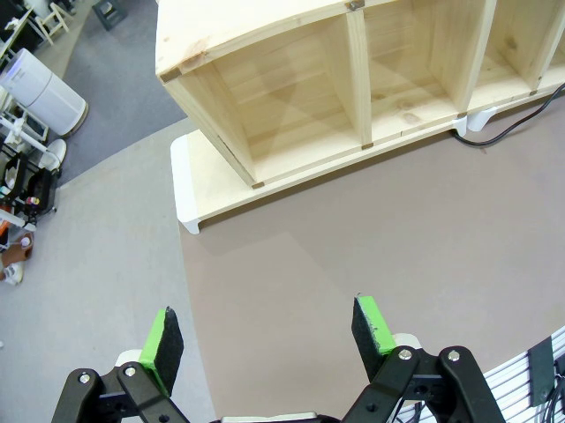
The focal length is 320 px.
Between the spot at [100, 144] and the spot at [147, 42], what's closest to the camera?
=> spot at [100, 144]
Between the spot at [407, 12] and the spot at [485, 37], what's closest to the camera?
=> spot at [485, 37]
Between the spot at [56, 301] and the spot at [242, 278], what's closest to the camera?
=> spot at [242, 278]
Estimate the camera's range to the spot at [263, 204]. (Unit: cm) Digits only.
=> 57.8
Distance from the spot at [485, 37] to the spot at [56, 301]? (Unit: cm) Digits only.
=> 220.8
Checking: how far is the spot at [100, 144] from the spot at [263, 204]? (Unit: cm) Digits only.
=> 183.9
